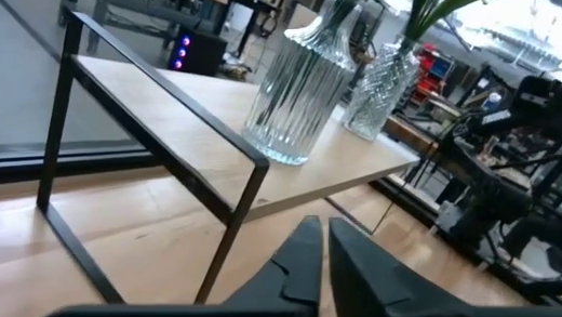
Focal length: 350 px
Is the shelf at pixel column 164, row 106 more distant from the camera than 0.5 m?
No

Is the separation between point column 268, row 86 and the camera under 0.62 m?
Yes

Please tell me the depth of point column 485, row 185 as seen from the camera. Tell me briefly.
I'd say 0.632 m.

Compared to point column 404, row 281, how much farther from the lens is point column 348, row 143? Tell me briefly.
That's about 0.356 m.

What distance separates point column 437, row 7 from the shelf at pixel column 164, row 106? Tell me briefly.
Around 0.340 m.

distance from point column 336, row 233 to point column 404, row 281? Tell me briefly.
About 0.028 m, straight-line.

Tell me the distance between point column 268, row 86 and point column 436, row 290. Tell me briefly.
About 0.228 m apart.

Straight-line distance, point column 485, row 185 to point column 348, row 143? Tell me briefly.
Roughly 0.375 m in a straight line.

